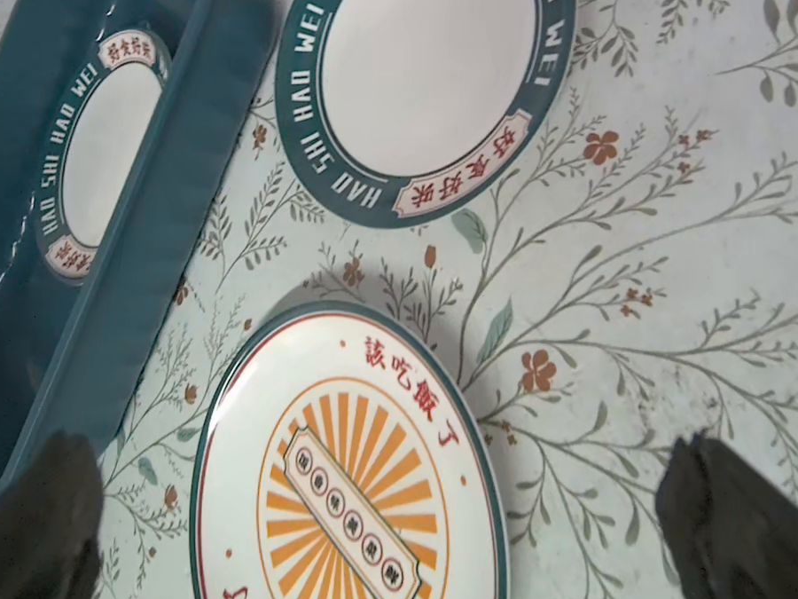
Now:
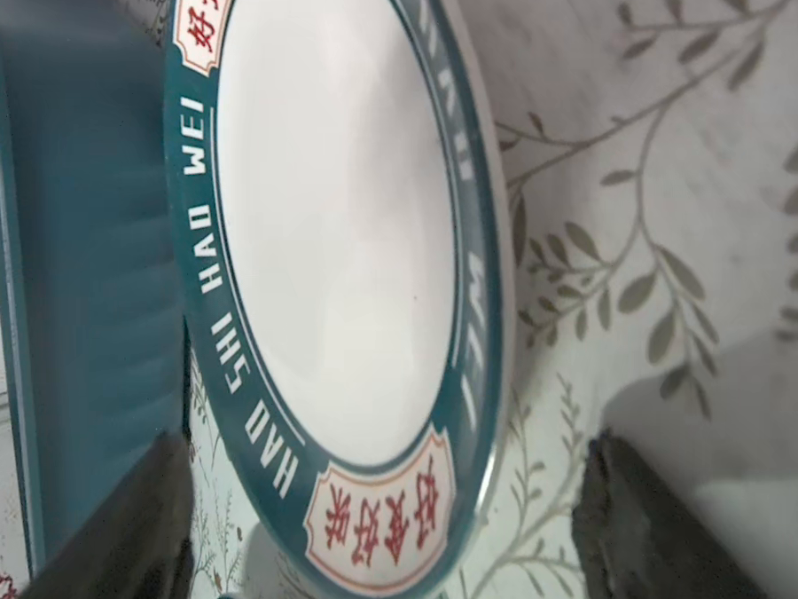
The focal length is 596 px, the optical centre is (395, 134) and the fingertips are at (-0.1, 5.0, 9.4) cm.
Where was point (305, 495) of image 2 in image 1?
[389, 201]
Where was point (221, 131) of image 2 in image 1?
[335, 26]
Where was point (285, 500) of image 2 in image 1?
[371, 208]
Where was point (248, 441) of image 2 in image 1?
[336, 194]
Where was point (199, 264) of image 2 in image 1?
[295, 105]
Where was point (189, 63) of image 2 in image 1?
out of view
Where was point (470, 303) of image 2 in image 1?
[546, 46]
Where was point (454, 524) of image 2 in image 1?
[518, 150]
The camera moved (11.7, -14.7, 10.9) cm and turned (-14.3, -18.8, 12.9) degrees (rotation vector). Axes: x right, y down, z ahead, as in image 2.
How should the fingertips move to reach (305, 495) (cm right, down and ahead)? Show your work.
Same point in image 1: (389, 201)
Lens distortion: small
Corrected for the turn = (389, 201) rotated by (14.3, 18.8, -12.9) degrees = (590, 27)
Shift in y = 27 - 495 = -468 px
Pixels from centre = 27 - 134 = -107 px
Depth = (focal length · move down - pixels from centre · move ahead) / shift = (596 · (-14.7) - (-107) · 10.9) / (-468) = (-8761.2 - (-1166.3)) / (-468) = -7594.9 / (-468) = 16.2 cm
Right of the camera ≈ -2.4 cm
Down from the camera ≈ 9.2 cm
From the fingertips = (right, down, depth) - fingertips = (-2.4, 9.2, 16.2) - (-0.1, 5.0, 9.4) = (-2.3, 4.2, 6.8) cm
Would the fingertips close on that exact spot? no
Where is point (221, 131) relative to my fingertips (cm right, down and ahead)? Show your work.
Same point in image 1: (335, 26)
Lens distortion: small
Corrected for the turn = (335, 26) rotated by (14.3, 18.8, -12.9) degrees = (492, -146)
Shift in y = -146 - 131 = -277 px
Pixels from centre = -146 - 134 = -280 px
Depth = (focal length · move down - pixels from centre · move ahead) / shift = (596 · (-14.7) - (-280) · 10.9) / (-277) = (-8761.2 - (-3052)) / (-277) = -5709.2 / (-277) = 20.6 cm
Right of the camera = (x - centre x) · depth / focal length = (221 - 395) · 20.6 / 596 = -6.0 cm
Down from the camera = (y - centre y) · depth / focal length = (131 - 134) · 20.6 / 596 = -0.1 cm
From the fingertips = (right, down, depth) - fingertips = (-6.0, -0.1, 20.6) - (-0.1, 5.0, 9.4) = (-5.9, -5.1, 11.2) cm
Would the fingertips close on that exact spot? no
